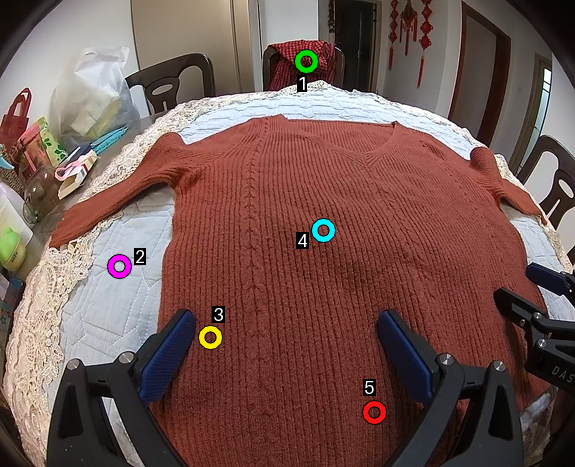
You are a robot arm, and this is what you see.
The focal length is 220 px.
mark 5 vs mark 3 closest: mark 5
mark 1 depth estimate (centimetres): 69.6
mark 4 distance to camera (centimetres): 14.0
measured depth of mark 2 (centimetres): 13.7
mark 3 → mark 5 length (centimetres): 8.7
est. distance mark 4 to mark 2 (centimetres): 15.6
